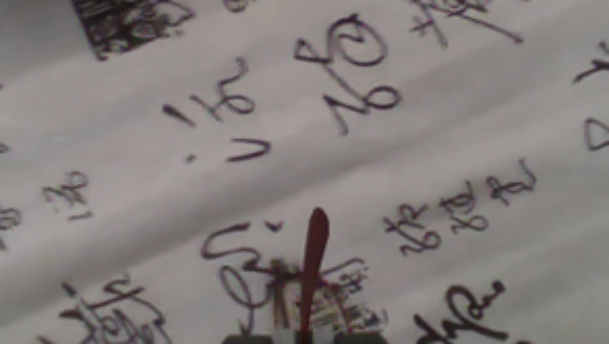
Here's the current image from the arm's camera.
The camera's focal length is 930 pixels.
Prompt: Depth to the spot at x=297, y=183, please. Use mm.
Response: 350 millimeters

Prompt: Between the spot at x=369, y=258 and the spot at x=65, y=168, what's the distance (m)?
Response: 0.118 meters

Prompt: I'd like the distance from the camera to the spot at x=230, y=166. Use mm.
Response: 351 millimeters

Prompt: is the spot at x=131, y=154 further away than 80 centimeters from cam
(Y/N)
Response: N

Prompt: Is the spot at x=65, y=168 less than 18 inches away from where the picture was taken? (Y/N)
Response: Y

